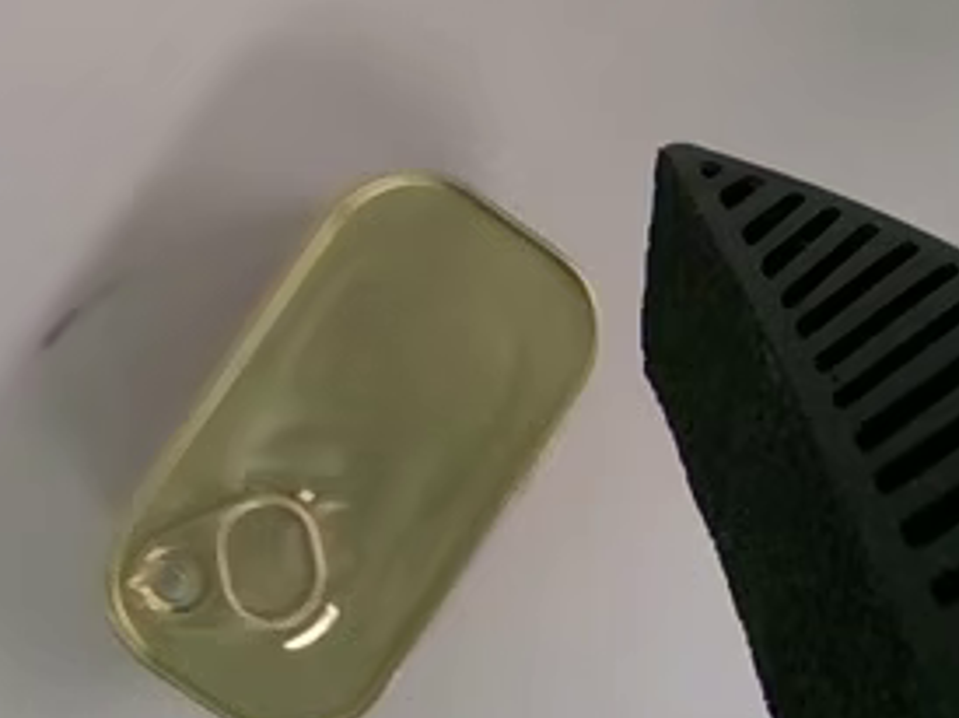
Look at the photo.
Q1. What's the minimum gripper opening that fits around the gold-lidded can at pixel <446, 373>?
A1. 0.060 m

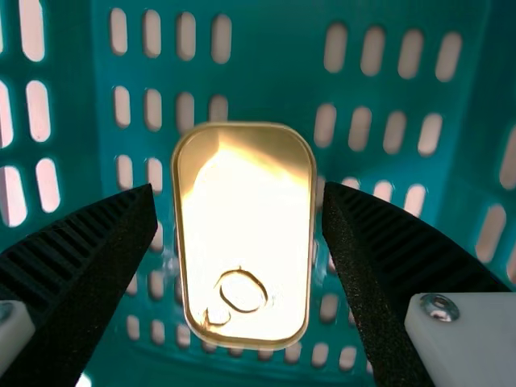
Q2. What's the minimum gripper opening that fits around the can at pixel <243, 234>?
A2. 0.060 m

